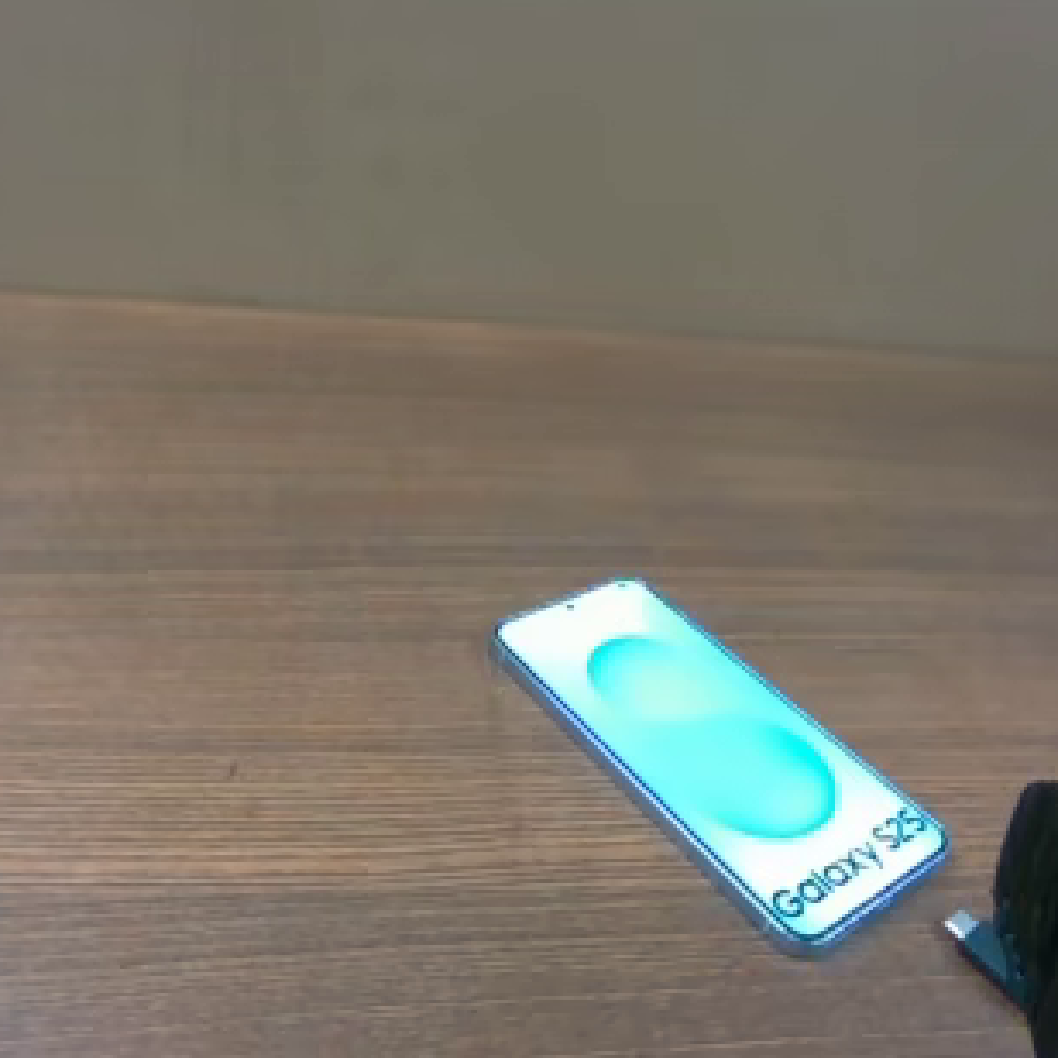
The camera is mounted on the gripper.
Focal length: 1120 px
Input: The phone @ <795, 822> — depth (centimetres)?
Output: 32.6 centimetres.
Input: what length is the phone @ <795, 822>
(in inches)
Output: 5.6 inches.
